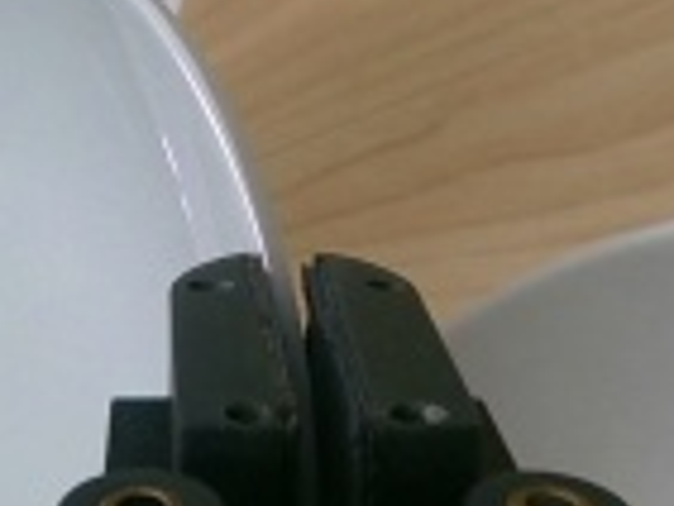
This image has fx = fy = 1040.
the spot at (437, 436) camera range (cm):
7.1
the spot at (470, 116) camera range (cm):
24.2
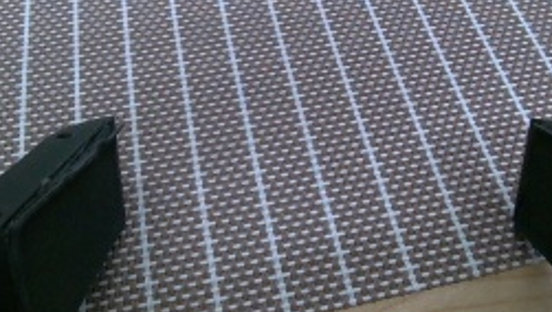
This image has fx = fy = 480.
the spot at (276, 20) camera range (cm):
12.5
the spot at (511, 288) camera range (cm):
9.7
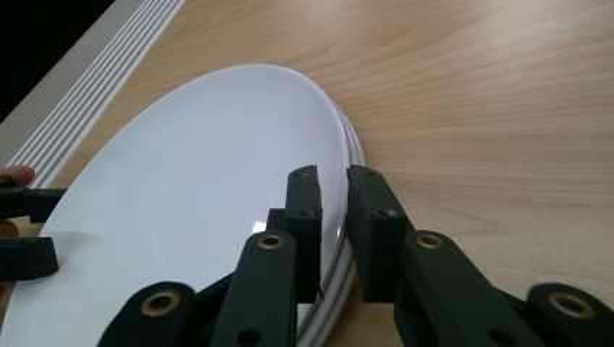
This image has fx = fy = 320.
the spot at (409, 77) camera range (cm):
17.5
the spot at (262, 93) camera range (cm):
18.5
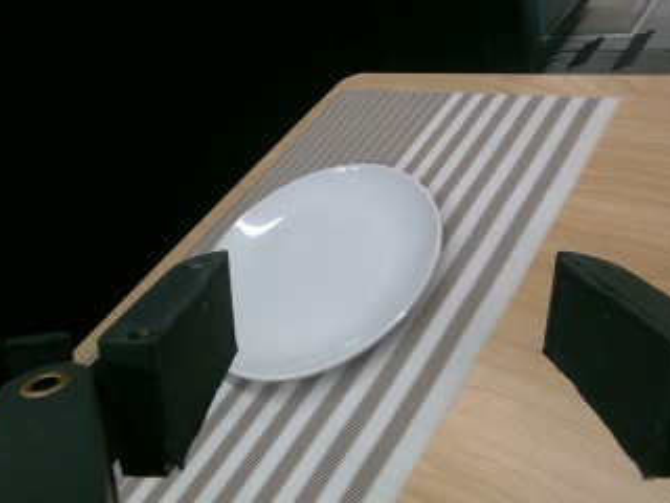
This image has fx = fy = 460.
the spot at (423, 292) camera range (cm):
30.1
the spot at (562, 160) camera range (cm):
32.6
